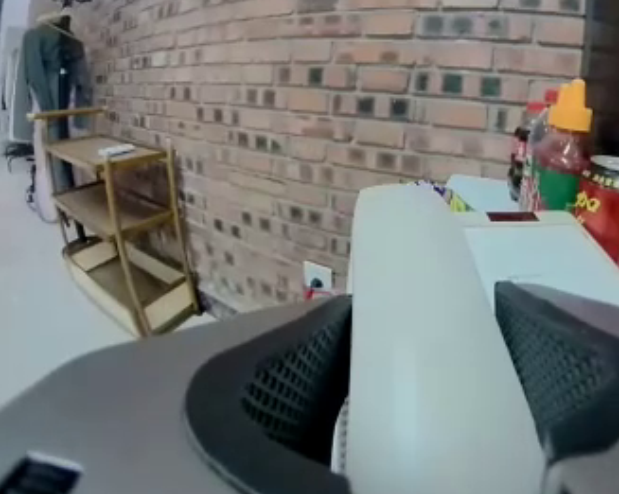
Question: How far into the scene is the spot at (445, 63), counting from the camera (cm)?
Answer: approx. 42.5 cm

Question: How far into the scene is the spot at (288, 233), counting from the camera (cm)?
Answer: approx. 87.4 cm

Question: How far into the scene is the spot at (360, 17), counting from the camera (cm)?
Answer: approx. 48.2 cm

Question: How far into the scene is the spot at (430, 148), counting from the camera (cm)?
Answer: approx. 52.4 cm

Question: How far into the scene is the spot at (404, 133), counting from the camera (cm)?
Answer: approx. 54.3 cm

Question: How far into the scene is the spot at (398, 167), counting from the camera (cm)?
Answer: approx. 58.6 cm

